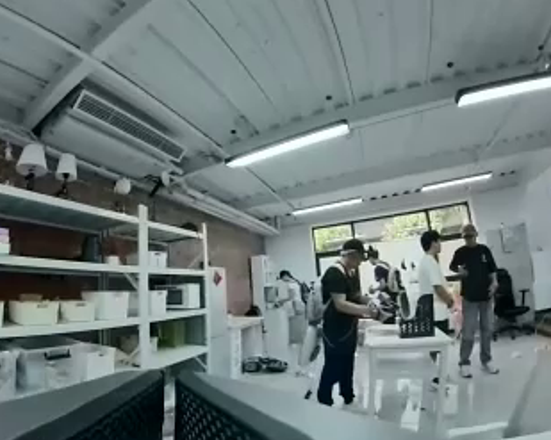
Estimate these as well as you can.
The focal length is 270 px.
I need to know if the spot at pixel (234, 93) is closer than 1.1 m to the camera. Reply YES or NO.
NO
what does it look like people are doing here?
someone in a cap seems to be working with things at a white table while others stand nearby.
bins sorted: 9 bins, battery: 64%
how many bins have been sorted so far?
9 bins have been sorted so far.
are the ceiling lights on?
yes, they're lit
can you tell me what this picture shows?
it's a bright workshop-like room with white shelves holding bins on the left and several people standing around a white table.
